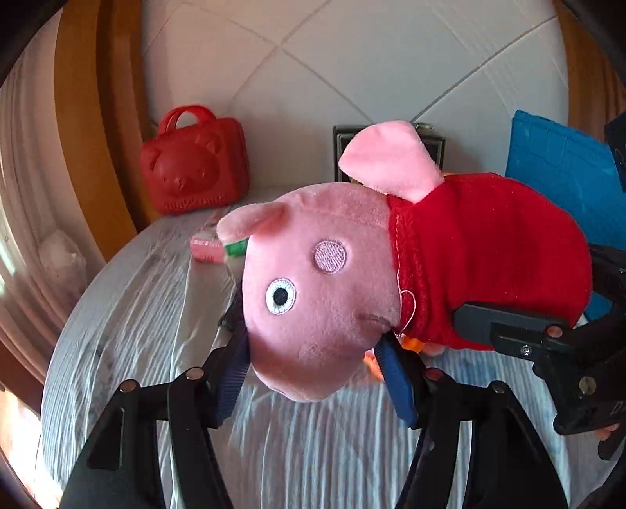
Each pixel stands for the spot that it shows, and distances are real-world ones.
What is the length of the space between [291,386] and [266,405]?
15.0 cm

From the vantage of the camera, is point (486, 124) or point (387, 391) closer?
point (387, 391)

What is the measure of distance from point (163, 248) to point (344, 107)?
575mm

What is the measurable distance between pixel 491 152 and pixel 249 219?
2.762ft

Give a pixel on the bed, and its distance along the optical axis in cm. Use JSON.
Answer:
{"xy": [136, 333], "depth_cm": 28.5}

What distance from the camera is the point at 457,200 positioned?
0.090m

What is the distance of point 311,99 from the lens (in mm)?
533

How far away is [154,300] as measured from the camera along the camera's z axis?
1.109 feet

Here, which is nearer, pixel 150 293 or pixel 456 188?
pixel 456 188

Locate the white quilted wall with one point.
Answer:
[352,59]

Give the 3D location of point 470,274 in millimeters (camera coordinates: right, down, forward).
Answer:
(67, 4, 85)

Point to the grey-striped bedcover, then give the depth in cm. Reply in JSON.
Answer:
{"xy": [156, 313], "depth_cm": 31.6}

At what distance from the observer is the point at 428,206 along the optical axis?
96 millimetres

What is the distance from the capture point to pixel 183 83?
476 mm

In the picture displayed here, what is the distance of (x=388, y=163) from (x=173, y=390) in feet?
0.427

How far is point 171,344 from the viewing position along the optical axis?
0.891 feet

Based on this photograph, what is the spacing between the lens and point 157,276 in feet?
1.277

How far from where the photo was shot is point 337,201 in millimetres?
110

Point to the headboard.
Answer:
(391,59)

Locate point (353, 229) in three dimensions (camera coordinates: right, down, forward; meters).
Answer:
(0.018, -0.016, 0.105)

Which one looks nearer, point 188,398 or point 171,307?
point 188,398
